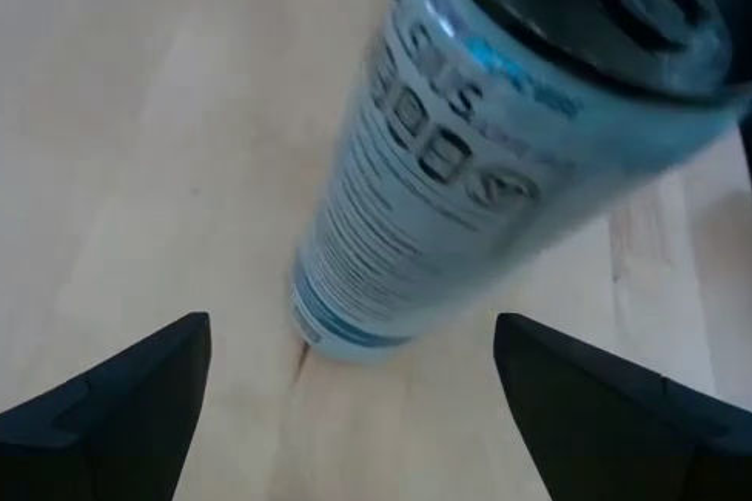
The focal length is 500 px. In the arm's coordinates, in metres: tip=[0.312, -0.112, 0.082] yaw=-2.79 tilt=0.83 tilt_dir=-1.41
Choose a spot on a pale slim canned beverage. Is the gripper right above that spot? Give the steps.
Pale slim canned beverage: at (558, 73)
Going straight down, the gripper lands at: (285, 401)
Gap right in the picture ≈ 0.013 m
Gap up in the picture ≈ 0.018 m
Picture right, in the arm's axes = (cos(yaw), sin(yaw)) = (cos(-2.79), sin(-2.79)) = (-0.939, -0.344)
Picture up, in the arm's axes = (-sin(yaw), cos(yaw)) = (0.344, -0.939)
Move = gap right × picture right + gap up × picture up = 0.013 × (-0.939, -0.344) + 0.018 × (0.344, -0.939) = (-0.006, -0.021) m
New position = tip + move = (0.312, -0.112) + (-0.006, -0.021) = (0.306, -0.133) m
Distance to move = √((-0.006)² + (-0.021)²) = 0.022 m
Lined up (within 0.02 m)? 0.022 ≥ 0.02, so no
